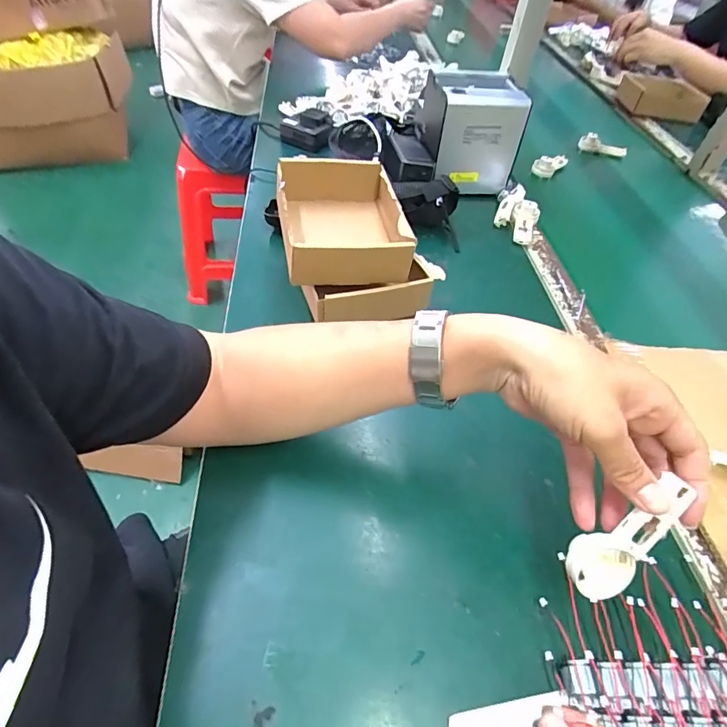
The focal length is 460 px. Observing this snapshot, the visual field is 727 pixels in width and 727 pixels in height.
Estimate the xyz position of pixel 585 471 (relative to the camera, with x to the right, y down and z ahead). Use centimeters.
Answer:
(15.3, 7.4, 31.4)

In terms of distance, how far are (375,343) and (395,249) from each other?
17.8 cm

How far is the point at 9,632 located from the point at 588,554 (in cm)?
31.6

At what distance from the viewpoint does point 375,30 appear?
118.3 centimetres

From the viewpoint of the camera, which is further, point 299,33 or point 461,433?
point 299,33

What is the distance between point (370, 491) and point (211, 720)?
0.616 feet

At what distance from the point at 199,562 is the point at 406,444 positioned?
0.196m

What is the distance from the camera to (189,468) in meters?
1.179

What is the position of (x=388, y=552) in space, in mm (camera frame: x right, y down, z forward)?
(20, 152, 369)

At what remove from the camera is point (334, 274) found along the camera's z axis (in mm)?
484

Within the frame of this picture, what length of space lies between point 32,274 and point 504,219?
0.609 metres

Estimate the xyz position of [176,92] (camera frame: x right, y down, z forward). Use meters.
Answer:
(-0.442, -0.640, 1.080)

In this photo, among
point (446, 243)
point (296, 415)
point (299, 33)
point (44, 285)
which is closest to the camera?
point (44, 285)

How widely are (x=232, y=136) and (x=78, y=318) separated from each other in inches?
42.16

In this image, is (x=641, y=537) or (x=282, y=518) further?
(x=282, y=518)

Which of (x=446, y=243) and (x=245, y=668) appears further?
(x=446, y=243)

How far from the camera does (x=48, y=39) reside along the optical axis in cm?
173.7

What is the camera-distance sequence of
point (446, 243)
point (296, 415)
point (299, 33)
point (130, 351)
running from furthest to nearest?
point (299, 33) → point (446, 243) → point (296, 415) → point (130, 351)

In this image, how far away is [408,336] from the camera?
1.024 ft

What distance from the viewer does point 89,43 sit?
1778 mm

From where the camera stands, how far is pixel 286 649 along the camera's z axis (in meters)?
0.320

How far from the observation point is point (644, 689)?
0.301m

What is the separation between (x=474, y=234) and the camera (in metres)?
0.685
